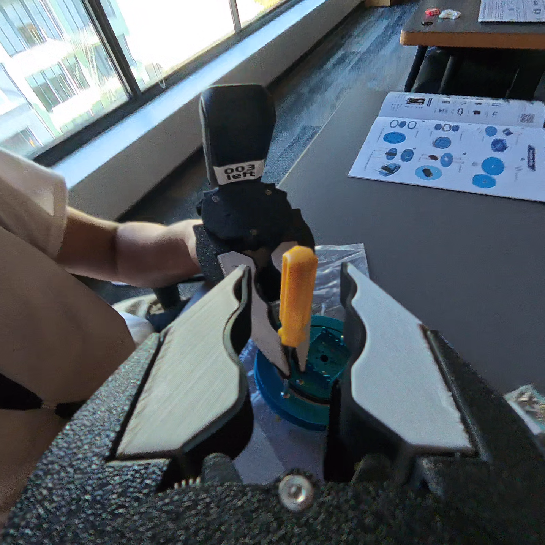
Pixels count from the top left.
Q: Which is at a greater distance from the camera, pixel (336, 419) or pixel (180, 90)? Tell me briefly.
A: Pixel (180, 90) is more distant.
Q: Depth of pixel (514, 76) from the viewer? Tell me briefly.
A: It's 98.9 centimetres away.
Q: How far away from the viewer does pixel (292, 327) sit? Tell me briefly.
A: 17.8 centimetres from the camera.
